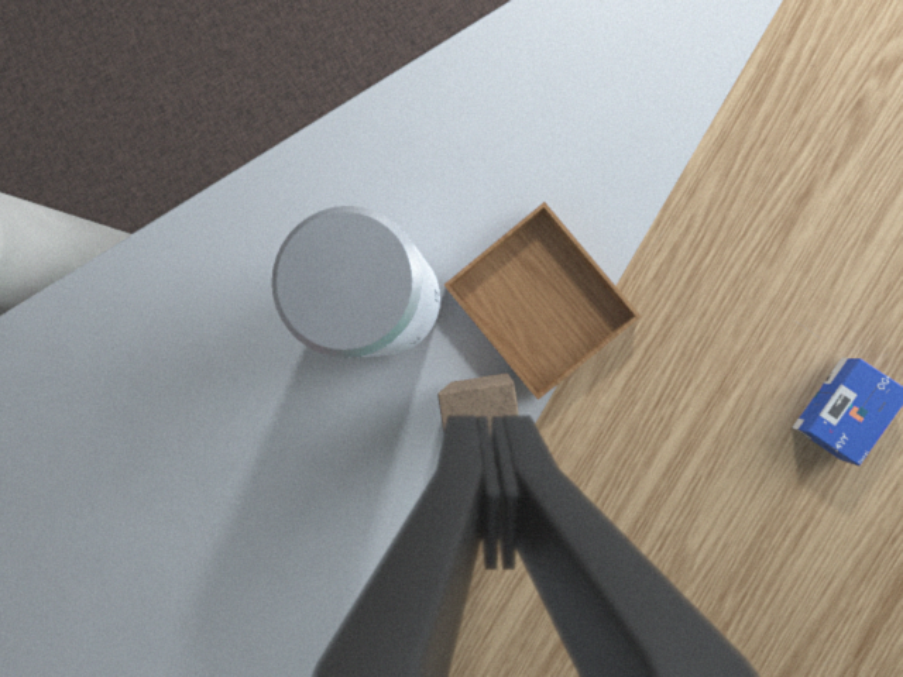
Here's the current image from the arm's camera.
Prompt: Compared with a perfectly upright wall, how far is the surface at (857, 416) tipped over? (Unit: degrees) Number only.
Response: 90

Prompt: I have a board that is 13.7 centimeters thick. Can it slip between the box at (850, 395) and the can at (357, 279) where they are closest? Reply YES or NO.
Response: YES.

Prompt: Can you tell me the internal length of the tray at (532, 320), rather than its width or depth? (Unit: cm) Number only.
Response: 8.9

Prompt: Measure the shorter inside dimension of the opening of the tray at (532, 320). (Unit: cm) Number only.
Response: 7.8

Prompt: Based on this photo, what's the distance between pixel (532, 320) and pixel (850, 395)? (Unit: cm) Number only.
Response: 19.4

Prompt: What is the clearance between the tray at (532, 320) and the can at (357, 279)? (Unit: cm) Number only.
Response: 0.4

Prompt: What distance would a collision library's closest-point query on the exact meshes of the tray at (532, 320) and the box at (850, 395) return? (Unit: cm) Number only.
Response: 12.0

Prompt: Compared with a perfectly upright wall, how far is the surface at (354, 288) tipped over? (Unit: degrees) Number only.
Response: 90

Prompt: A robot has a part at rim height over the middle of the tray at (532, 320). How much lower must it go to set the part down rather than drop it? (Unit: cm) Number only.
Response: 1.3

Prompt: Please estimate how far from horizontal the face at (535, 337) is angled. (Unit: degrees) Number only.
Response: 0

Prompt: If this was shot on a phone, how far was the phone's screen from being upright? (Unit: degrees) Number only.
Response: 86

